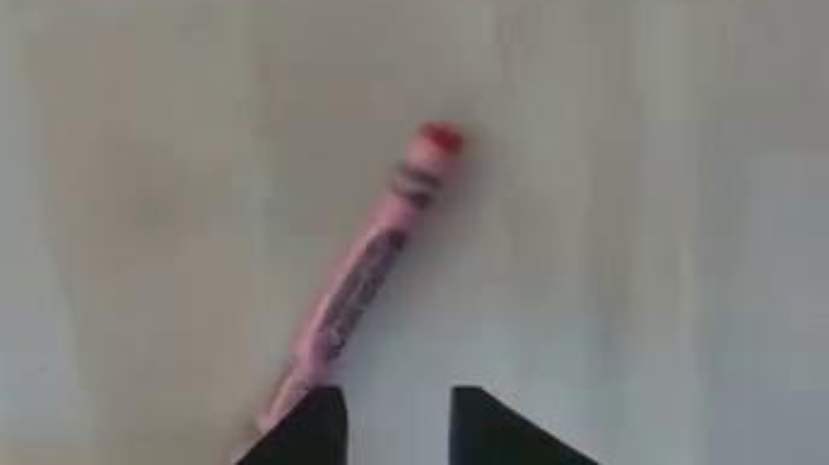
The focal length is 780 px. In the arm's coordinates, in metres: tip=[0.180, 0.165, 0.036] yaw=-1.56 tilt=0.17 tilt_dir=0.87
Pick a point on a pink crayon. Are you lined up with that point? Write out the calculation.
Pink crayon: at (365, 285)
Where the gripper would land: (416, 327)
Offset right in the image ≈ -0.010 m
Offset up in the image ≈ 0.009 m
Image right, in the arm's axes = (cos(yaw), sin(yaw)) = (cos(-1.56), sin(-1.56)) = (0.011, -1.000)
Image up, in the arm's axes = (-sin(yaw), cos(yaw)) = (1.000, 0.011)
Move = offset right × image right + offset up × image up = -0.010 × (0.011, -1.000) + 0.009 × (1.000, 0.011) = (0.009, 0.010) m
Target = tip + move = (0.180, 0.165) + (0.009, 0.010) = (0.189, 0.175) m
Distance to move = √(0.009² + 0.010²) = 0.013 m
Lined up (within 0.02 m)? 0.013 < 0.02, so yes
